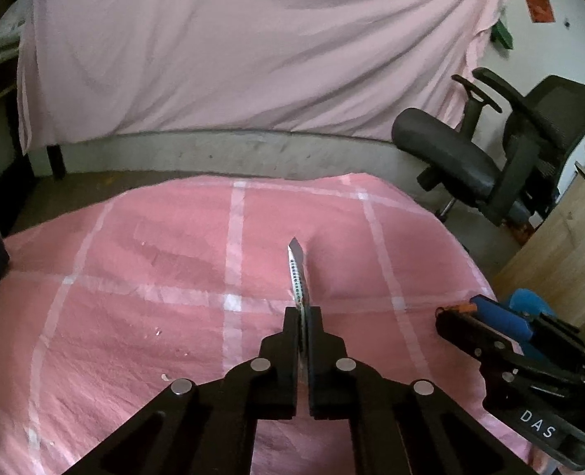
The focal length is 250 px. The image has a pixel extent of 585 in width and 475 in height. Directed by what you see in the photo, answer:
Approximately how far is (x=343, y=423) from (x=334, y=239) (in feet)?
0.387

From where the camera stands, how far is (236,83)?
2.393 feet

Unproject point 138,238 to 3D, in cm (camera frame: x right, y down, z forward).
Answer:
(-9.7, 0.0, 13.8)

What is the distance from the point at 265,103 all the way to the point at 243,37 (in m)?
0.260

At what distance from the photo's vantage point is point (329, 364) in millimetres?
73

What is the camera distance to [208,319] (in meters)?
0.114

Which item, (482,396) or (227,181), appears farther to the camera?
(227,181)

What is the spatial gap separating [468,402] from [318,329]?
112 mm

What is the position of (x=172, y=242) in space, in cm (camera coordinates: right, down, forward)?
(-7.3, 0.3, 14.2)

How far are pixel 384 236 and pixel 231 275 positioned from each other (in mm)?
118

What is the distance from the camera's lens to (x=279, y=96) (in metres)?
0.783

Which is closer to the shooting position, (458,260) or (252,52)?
(458,260)

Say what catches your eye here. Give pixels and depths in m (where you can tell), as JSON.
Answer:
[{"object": "sachet", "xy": [298, 275]}, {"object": "pink checked cloth", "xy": [141, 302], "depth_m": 0.109}]

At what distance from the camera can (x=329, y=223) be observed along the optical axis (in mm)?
183

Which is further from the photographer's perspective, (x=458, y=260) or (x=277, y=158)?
(x=277, y=158)

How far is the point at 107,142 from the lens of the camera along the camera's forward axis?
2.608 feet

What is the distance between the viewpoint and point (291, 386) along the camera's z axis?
65mm

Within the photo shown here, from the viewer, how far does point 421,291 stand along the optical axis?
15.7 centimetres
